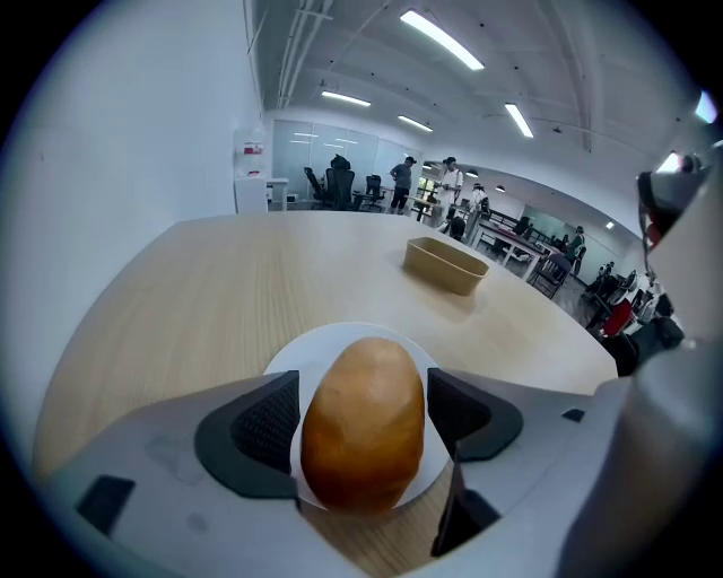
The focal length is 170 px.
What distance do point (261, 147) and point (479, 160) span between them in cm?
533.7

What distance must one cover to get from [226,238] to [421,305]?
414 mm

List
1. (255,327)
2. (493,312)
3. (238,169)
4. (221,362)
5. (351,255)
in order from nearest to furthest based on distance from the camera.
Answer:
(221,362), (255,327), (493,312), (351,255), (238,169)

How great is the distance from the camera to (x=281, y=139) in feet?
9.79

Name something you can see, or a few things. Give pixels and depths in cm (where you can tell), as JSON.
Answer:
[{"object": "small white plate", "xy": [292, 359], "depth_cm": 12.7}, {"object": "golden-brown bread roll", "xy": [365, 421]}]

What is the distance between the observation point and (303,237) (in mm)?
363

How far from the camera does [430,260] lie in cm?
28.1

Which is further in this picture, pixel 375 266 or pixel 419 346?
pixel 375 266

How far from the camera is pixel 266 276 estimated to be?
0.736ft

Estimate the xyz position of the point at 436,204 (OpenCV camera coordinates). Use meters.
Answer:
(1.289, -1.491, 2.735)

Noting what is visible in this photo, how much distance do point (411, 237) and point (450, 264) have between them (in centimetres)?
27.4

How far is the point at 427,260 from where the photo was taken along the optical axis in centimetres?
28.7

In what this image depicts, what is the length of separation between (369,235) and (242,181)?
4.702 ft

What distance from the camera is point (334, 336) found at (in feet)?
0.51

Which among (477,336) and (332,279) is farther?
(332,279)

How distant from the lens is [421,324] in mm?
197

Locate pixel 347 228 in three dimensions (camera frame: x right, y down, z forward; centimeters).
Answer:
(-4.8, -17.1, 47.1)

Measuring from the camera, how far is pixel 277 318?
0.17m
